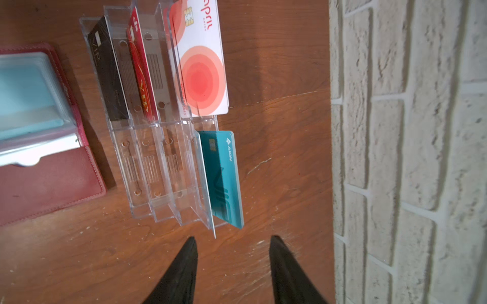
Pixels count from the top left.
wondering how long the teal credit card is
a: 88 millimetres
b: 153 millimetres
a
Estimate, in the real 3D scene, the distance from the teal credit card at (217, 140) to the red cover at (46, 187).
a: 193 millimetres
b: 61 millimetres
c: 131 millimetres
d: 89 millimetres
a
Tell me: the red cover at (46, 187) or the teal credit card, which is nearer the camera?
a: the teal credit card
b: the red cover
a
